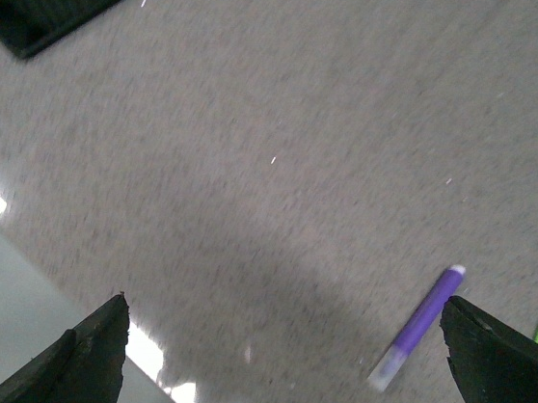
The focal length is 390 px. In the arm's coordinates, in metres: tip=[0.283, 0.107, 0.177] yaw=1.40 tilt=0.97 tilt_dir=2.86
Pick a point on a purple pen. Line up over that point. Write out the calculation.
Purple pen: at (410, 336)
Where the gripper would land: (205, 366)
Gap right in the image ~ 0.163 m
Gap up in the image ~ 0.025 m
Image right, in the arm's axes = (cos(yaw), sin(yaw)) = (cos(1.40), sin(1.40)) = (0.170, 0.985)
Image up, in the arm's axes = (-sin(yaw), cos(yaw)) = (-0.985, 0.170)
Move = gap right * image right + gap up * image up = 0.163 * (0.170, 0.985) + 0.025 * (-0.985, 0.170) = (0.003, 0.165) m
Goal = tip + move = (0.283, 0.107) + (0.003, 0.165) = (0.286, 0.272) m
Distance to move = sqrt(0.003**2 + 0.165**2) = 0.165 m
Lined up before the move (within 0.02 m)? 0.165 >= 0.02, so no
